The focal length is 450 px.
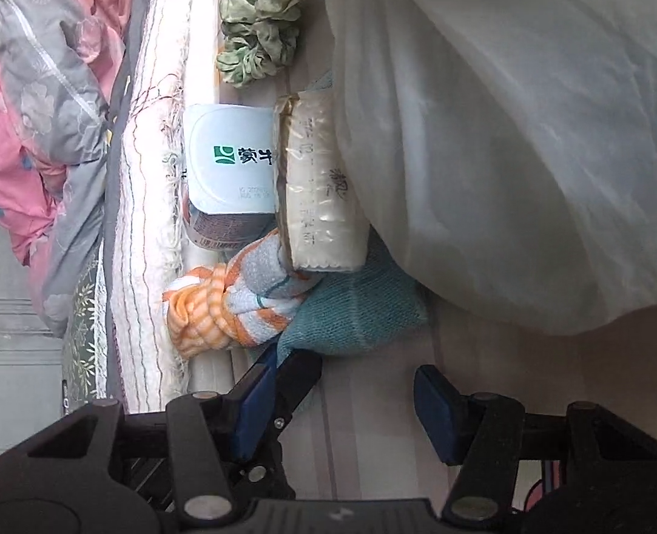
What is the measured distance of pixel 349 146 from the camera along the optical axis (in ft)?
0.33

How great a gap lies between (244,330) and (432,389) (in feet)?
0.36

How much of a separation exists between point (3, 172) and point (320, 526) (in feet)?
4.17

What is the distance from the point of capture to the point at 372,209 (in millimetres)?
104

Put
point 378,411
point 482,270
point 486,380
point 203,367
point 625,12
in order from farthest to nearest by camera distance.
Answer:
point 203,367 > point 378,411 > point 486,380 > point 482,270 > point 625,12

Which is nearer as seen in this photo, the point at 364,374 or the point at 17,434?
the point at 364,374

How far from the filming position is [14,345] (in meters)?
2.11

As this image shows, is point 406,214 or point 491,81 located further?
point 406,214

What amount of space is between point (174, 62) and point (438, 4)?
0.34 metres

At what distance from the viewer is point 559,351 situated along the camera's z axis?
0.412 feet

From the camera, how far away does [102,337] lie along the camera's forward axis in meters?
0.49

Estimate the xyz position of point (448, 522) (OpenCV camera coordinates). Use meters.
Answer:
(0.016, 0.035, 0.054)

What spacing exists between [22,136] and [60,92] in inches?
6.33

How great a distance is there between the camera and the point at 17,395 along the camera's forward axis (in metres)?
2.05

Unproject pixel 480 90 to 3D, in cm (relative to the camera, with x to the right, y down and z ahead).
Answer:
(2.3, -2.7, 6.3)

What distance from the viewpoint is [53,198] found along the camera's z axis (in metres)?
1.11

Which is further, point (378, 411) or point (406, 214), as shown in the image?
point (378, 411)

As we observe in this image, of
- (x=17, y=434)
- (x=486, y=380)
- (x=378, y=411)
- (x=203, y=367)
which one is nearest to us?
(x=486, y=380)

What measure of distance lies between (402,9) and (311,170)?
0.215 feet

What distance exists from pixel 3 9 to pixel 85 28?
19.5 centimetres

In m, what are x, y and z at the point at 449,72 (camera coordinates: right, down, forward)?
(0.019, -0.032, 0.067)

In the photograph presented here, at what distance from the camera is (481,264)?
3.32 inches

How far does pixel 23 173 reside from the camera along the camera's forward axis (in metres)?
0.99
